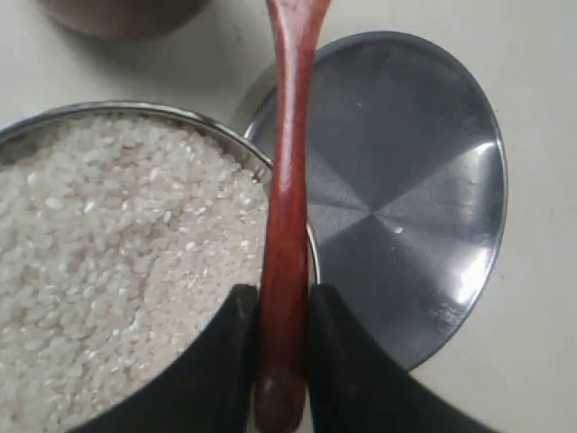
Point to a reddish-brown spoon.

(286, 179)

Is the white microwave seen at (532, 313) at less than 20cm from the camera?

I can't tell, because I don't see any white microwave.

